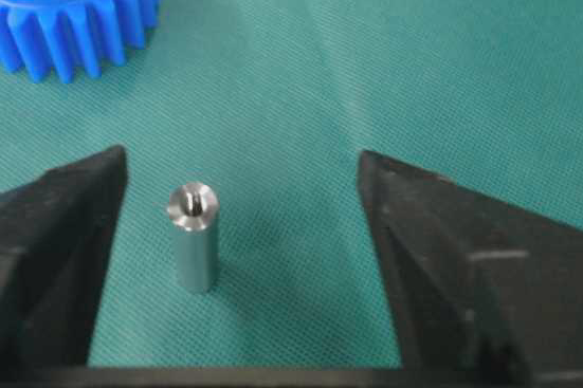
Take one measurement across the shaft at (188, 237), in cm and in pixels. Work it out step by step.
Physical size ≈ 1.1 cm
Opposite edges: (172, 237), (218, 237)
Size in pixels = 218 − 172 = 46 px
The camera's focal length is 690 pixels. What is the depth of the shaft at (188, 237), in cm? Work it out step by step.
Depth = focal length × physical size ÷ size in pixels = 690 × 1.1 ÷ 46 = 16.5 cm
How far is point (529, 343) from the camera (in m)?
0.08
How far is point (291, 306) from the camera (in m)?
0.19
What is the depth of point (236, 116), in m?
0.23
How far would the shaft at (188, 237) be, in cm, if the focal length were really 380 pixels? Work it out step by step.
Depth = focal length × physical size ÷ size in pixels = 380 × 1.1 ÷ 46 = 9.1 cm
